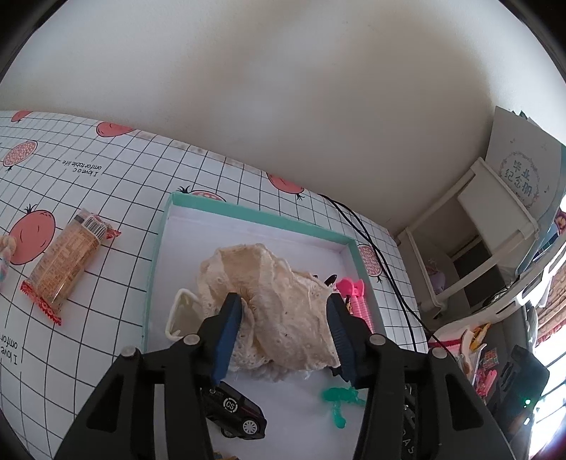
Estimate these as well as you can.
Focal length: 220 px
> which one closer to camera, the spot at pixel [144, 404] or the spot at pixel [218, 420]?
spot at pixel [144, 404]
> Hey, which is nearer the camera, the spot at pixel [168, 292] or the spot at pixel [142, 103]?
spot at pixel [168, 292]
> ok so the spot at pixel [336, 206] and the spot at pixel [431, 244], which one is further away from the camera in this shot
spot at pixel [431, 244]
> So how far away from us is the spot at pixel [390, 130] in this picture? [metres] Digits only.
0.333
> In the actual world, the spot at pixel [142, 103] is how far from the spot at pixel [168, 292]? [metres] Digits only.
0.327
